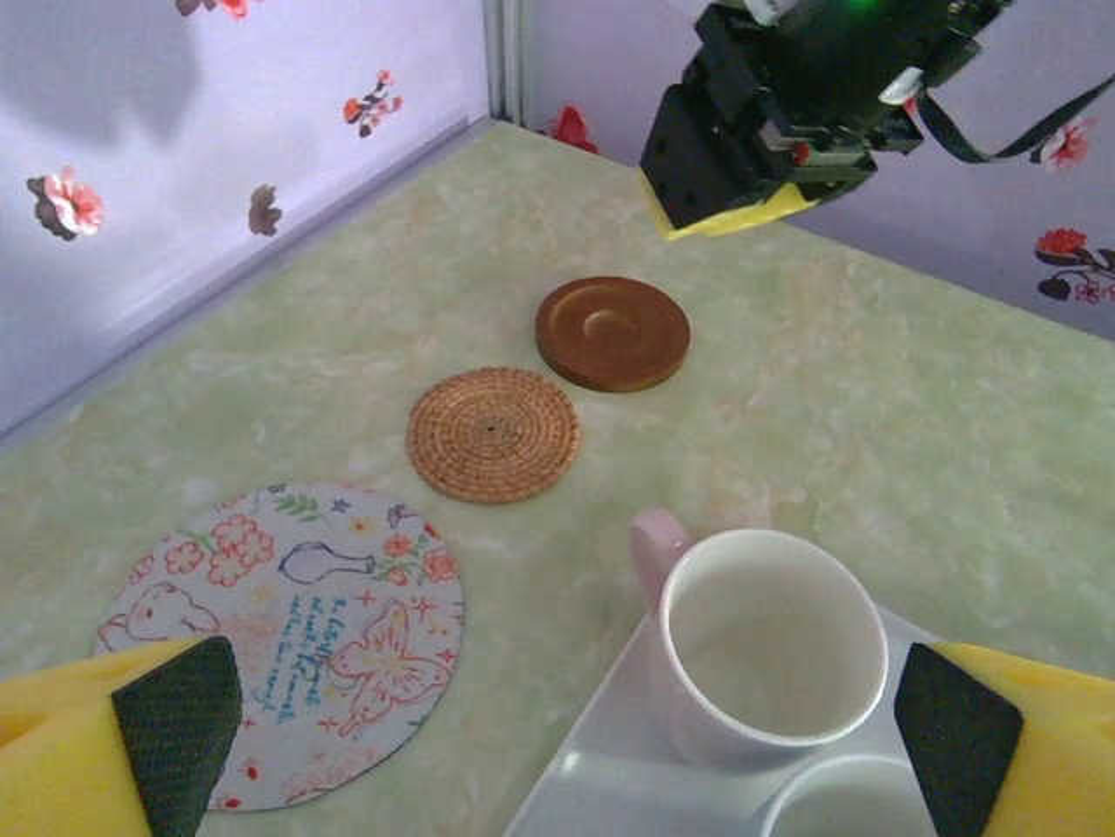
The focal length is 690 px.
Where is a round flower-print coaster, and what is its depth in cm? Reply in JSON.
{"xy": [331, 585], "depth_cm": 36.4}
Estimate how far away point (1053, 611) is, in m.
0.366
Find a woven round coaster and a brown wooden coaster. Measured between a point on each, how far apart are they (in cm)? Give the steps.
Woven round coaster: pixel (493, 435), depth: about 42.8 cm
Brown wooden coaster: pixel (610, 332), depth: about 48.7 cm
Gap in the image plane: about 10.5 cm
Depth gap = 48.7 - 42.8 = 5.9 cm
Distance = sqrt(gap in the image plane^2 + depth gap^2) = sqrt(10.5^2 + 5.9^2) = 12.0 cm
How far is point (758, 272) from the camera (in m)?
0.547
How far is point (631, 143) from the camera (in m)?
0.710
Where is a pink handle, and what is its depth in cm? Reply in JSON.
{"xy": [659, 541], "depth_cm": 28.3}
